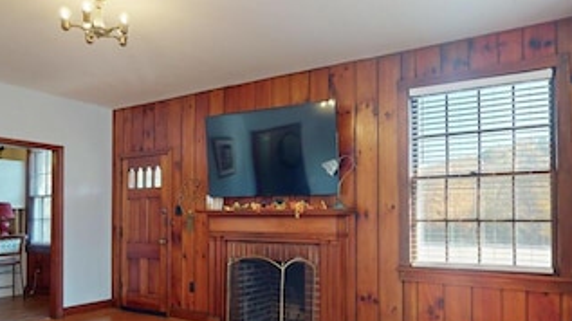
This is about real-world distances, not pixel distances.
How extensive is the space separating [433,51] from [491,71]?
1.72ft

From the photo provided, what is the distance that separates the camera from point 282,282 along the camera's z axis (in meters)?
3.91

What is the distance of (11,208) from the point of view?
7.29 m

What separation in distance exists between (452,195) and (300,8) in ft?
6.05

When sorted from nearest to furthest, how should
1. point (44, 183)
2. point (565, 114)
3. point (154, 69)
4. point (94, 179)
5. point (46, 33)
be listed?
point (565, 114)
point (46, 33)
point (154, 69)
point (94, 179)
point (44, 183)

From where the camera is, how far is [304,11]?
3.15m

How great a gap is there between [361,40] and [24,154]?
639 centimetres

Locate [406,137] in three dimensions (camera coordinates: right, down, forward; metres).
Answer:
(1.07, -0.18, 3.66)

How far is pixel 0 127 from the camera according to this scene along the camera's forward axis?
505 cm

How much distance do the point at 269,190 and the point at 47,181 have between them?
4.46 metres

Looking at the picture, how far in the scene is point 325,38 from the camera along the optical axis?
11.8 feet

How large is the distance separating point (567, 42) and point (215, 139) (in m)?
3.36

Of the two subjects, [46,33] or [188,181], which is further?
[188,181]

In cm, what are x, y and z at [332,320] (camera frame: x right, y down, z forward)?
(44, 144, 369)

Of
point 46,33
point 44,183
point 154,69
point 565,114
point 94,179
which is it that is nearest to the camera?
point 565,114

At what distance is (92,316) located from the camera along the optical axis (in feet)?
17.5

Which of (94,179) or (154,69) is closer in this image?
(154,69)

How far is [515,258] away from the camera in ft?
10.0

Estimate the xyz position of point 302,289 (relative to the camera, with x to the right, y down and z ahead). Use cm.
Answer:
(19, 130, 417)

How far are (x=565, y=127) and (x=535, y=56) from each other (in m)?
0.58

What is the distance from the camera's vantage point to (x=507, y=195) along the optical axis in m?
3.14

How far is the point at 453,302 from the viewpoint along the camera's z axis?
3.25m

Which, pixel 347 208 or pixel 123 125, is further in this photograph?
pixel 123 125
